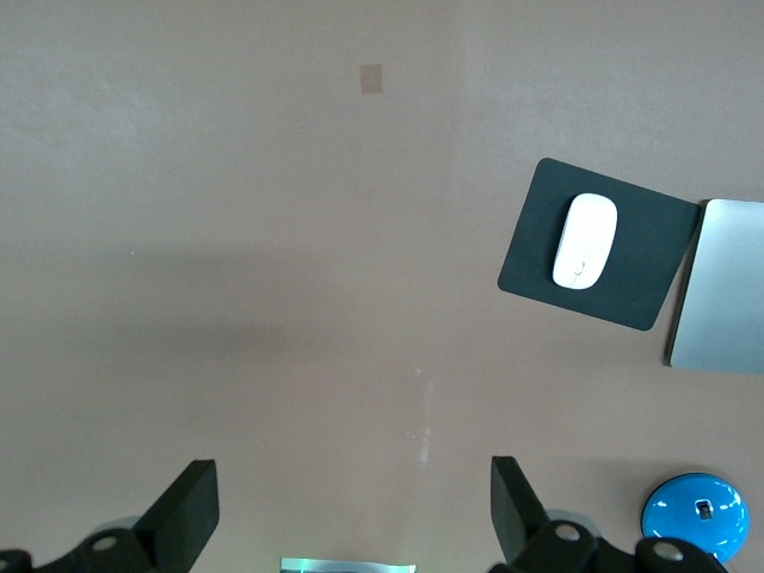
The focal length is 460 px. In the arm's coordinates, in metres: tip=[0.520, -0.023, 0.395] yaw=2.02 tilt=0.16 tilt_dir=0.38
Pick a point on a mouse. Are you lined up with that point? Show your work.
Mouse: pixel (587, 235)
Going straight down, the gripper lands at: (380, 261)
Error right in the picture ≈ 0.236 m
Error up in the picture ≈ 0.028 m
Picture right, in the arm's axes = (cos(yaw), sin(yaw)) = (cos(2.02), sin(2.02)) = (-0.434, 0.901)
Picture up, in the arm's axes = (-sin(yaw), cos(yaw)) = (-0.901, -0.434)
Move = error right × picture right + error up × picture up = 0.236 × (-0.434, 0.901) + 0.028 × (-0.901, -0.434) = (-0.128, 0.200) m
New position = tip + move = (0.520, -0.023) + (-0.128, 0.200) = (0.392, 0.177) m
Distance to move = √((-0.128)² + 0.200²) = 0.237 m
Lined up (within 0.02 m)? 0.237 ≥ 0.02, so no
